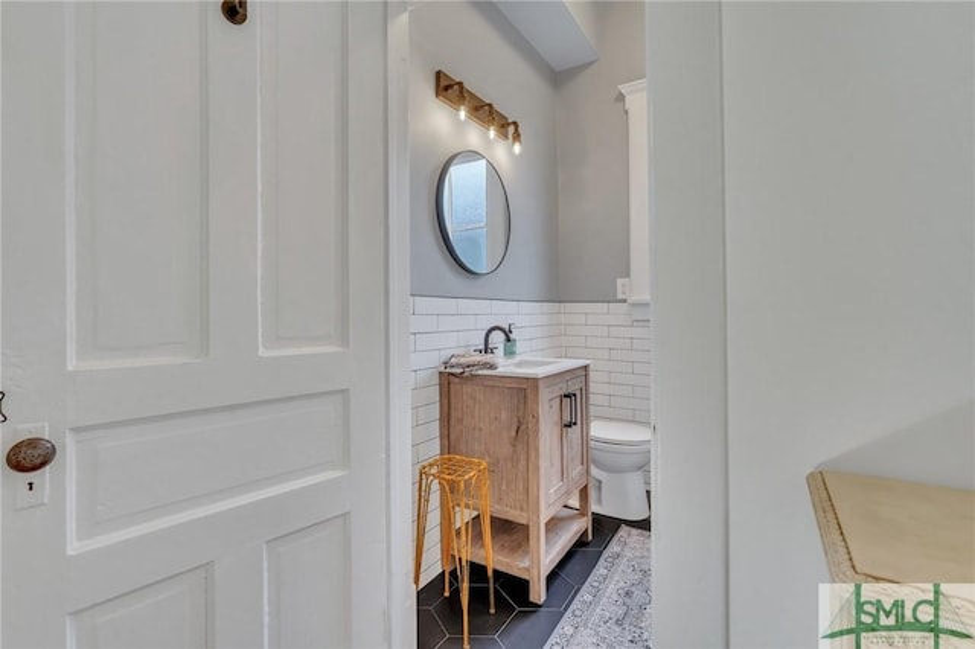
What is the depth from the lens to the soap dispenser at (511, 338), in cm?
234.0
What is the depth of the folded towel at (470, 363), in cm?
195.1
